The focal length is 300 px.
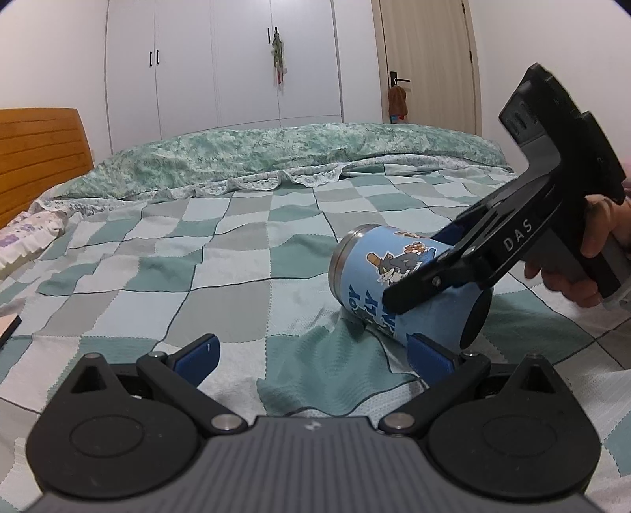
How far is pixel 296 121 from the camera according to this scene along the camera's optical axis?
1.871 m

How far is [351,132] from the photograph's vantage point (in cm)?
89.9

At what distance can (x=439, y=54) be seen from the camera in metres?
1.752

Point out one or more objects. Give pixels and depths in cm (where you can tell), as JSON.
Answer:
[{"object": "checked bedspread", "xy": [237, 257], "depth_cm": 39.4}, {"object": "rumpled green quilt", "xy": [276, 154], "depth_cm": 88.5}, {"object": "light blue cup", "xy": [398, 276]}]

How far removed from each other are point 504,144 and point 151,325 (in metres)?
2.537

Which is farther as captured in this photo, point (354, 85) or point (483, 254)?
point (354, 85)

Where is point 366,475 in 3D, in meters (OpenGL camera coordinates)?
(0.010, -0.040, -0.045)

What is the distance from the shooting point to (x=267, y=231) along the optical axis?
0.462 metres

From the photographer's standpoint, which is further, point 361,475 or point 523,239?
point 523,239

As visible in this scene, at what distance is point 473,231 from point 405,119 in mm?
2165

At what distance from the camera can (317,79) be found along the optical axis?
176.1 cm

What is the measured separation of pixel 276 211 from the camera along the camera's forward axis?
577mm

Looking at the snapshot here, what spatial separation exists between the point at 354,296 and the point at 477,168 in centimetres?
90.3

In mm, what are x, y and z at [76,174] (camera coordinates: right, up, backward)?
(-1326, 494, -1180)

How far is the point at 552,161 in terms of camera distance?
12.8cm

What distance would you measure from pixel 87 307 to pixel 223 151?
30.08 inches

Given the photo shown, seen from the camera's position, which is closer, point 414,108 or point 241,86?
point 241,86

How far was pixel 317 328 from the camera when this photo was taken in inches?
9.02
